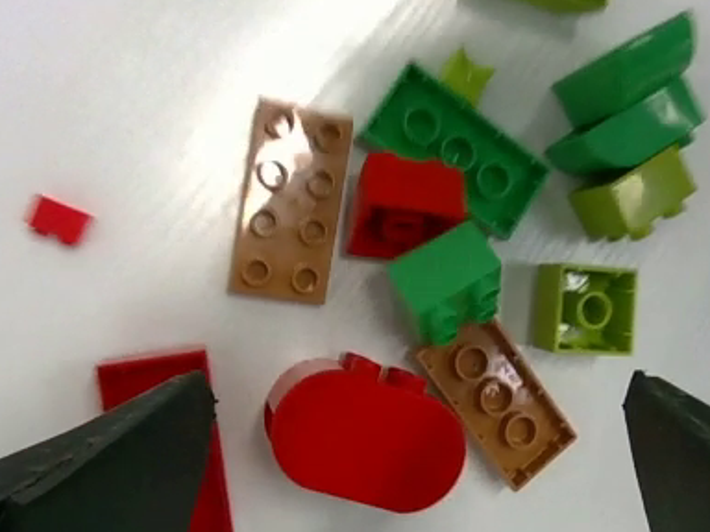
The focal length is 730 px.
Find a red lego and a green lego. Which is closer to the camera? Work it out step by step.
Red lego: pixel (407, 204), depth: about 22.1 cm
Green lego: pixel (424, 120), depth: about 25.1 cm
Depths: 22.1 < 25.1
Closer to the camera: red lego
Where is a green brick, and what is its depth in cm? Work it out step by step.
Position in the image: (583, 302)
Edges: (536, 306), (635, 312)
Apparent size = sqrt((635 - 536)^2 + (312 - 306)^2) = 99 px
Real size: about 3.6 cm
Depth = focal length * real size / apparent size = 730 * 3.6 / 99 = 26.5 cm
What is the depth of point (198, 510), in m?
0.222
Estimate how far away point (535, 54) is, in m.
0.271
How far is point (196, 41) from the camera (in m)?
0.235
